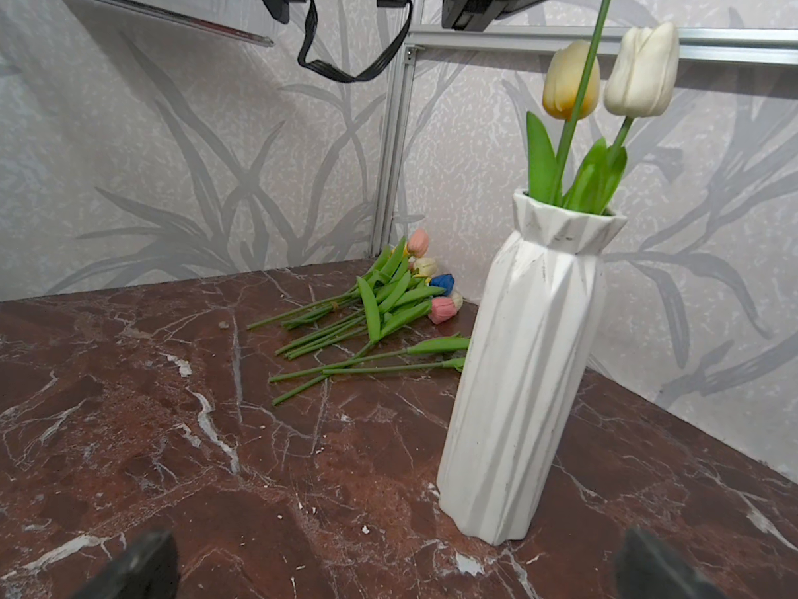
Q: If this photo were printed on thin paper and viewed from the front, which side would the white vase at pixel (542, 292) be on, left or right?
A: right
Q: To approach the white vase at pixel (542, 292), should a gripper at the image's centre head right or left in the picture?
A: right
